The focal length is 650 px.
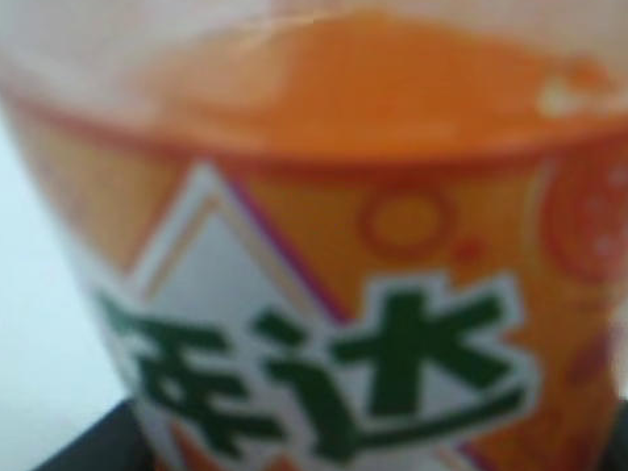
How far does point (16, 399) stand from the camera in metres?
0.220

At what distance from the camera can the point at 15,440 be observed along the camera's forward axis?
209mm

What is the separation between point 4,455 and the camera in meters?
0.205

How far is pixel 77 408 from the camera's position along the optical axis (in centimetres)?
21.6

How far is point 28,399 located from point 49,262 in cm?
6.3

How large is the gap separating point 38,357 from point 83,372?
0.019 meters

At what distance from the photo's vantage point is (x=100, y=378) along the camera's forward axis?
0.734 ft

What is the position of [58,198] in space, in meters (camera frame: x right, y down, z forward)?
(-0.112, -0.017, 0.293)

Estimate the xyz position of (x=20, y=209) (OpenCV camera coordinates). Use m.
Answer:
(-0.126, -0.012, 0.290)

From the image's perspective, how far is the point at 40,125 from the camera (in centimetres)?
31.6

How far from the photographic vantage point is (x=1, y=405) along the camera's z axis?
0.717ft

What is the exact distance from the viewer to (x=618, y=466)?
0.079 meters

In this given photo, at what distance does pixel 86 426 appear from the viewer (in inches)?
8.31

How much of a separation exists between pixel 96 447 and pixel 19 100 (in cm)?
29.0

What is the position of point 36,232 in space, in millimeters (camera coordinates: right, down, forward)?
(-115, -2, 279)
